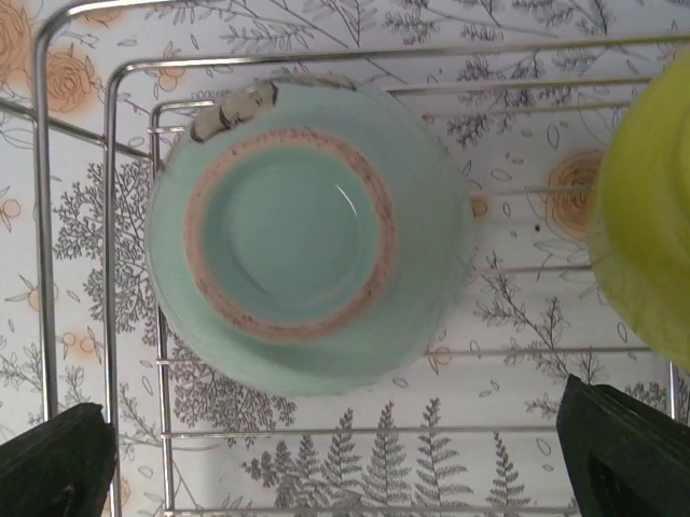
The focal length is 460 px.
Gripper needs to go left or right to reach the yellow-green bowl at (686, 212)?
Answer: The yellow-green bowl at (686, 212)? right.
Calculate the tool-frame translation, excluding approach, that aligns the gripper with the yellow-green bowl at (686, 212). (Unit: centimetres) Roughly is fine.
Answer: Go 8 centimetres right and 4 centimetres up.
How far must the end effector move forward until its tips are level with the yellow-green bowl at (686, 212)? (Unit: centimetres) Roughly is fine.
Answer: 4 centimetres.
